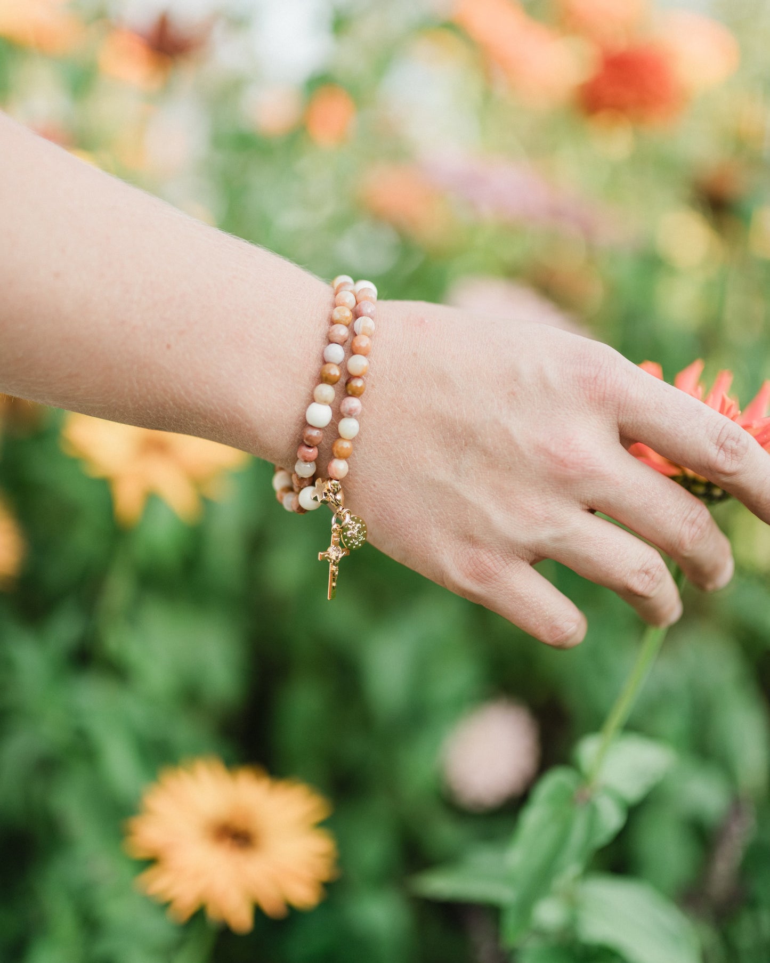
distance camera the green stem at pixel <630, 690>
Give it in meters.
Around 0.303 metres.
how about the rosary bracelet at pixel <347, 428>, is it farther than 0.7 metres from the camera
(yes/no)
No.
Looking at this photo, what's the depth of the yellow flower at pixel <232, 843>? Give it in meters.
Around 0.376 metres.
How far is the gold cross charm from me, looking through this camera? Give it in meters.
Around 0.292 metres.
